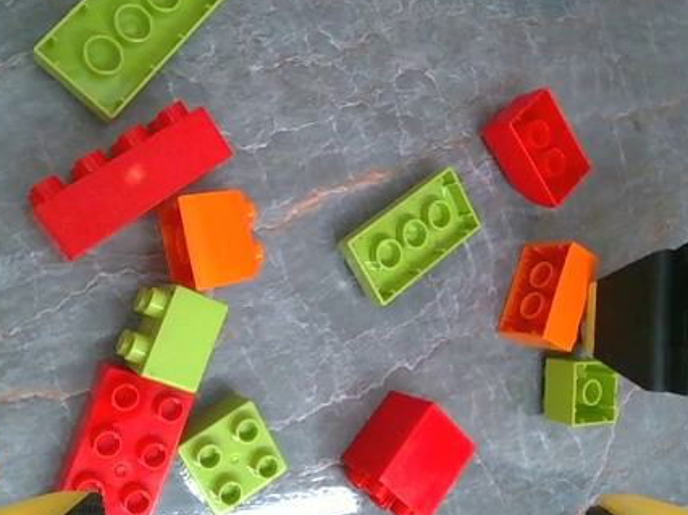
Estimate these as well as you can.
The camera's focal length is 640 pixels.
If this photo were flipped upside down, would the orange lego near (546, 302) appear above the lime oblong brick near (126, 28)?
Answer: yes
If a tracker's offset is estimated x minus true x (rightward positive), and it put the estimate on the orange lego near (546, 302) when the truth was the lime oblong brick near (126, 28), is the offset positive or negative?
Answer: positive
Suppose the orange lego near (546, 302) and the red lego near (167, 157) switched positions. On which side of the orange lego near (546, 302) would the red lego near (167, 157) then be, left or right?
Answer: right
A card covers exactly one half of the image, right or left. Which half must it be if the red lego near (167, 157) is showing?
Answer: right
